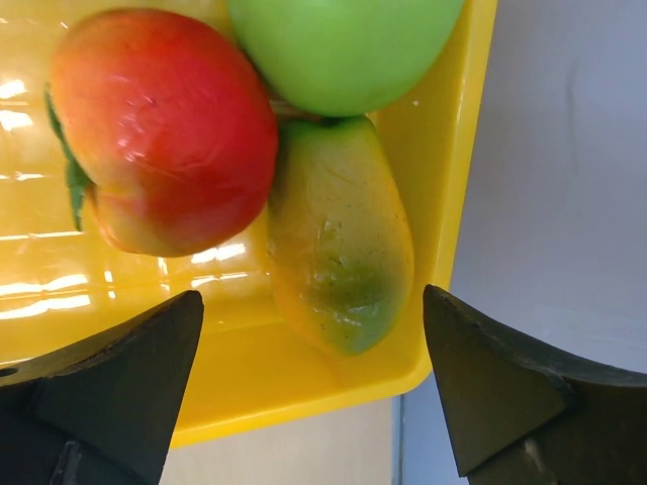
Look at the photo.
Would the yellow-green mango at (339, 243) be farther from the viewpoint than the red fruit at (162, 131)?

Yes.

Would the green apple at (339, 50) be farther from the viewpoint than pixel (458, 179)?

No.

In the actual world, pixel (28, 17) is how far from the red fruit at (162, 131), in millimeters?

As the crow flies, pixel (28, 17) to the red fruit at (162, 131) is 88 mm.

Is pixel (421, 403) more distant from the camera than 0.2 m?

Yes.

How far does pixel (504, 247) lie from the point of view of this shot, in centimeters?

Relative to the camera, pixel (504, 247) sits at a depth of 18.3 cm.

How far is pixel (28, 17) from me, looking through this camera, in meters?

The distance between the lens and pixel (28, 17) is 0.145 m.

